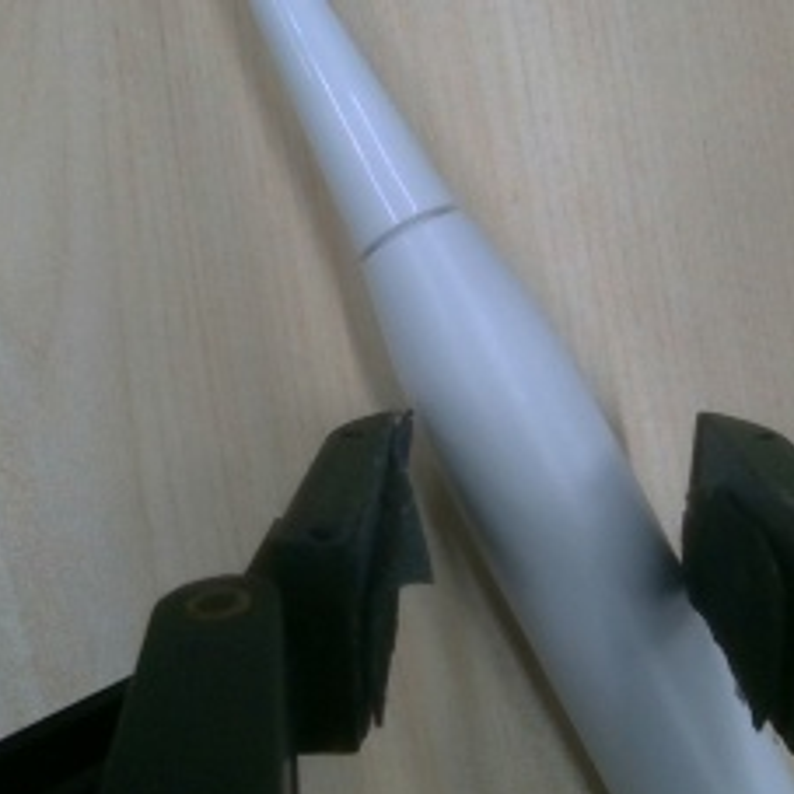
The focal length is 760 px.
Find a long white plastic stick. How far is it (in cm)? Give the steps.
Location: (697, 778)
Opposite edges: (445, 464), (585, 391)
Apparent span = √((585 - 445)² + (464 - 391)²) = 158 px
Real span ≈ 1.9 cm
Distance from the camera = focal length × real span / apparent span = 760 × 1.9 / 158 = 9.1 cm
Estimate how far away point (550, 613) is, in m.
0.092
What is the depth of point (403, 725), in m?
0.122
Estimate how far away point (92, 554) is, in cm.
11.6
